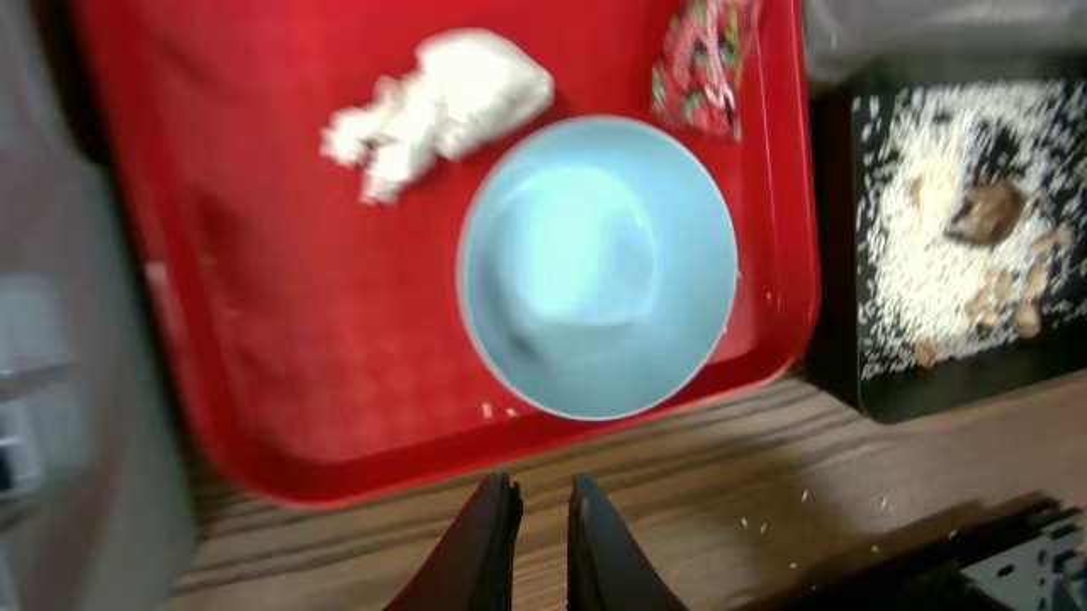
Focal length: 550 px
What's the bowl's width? Around 11.8 cm
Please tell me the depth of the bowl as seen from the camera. Around 26.3 cm
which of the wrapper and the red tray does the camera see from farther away The wrapper
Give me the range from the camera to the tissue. Around 20.6 cm
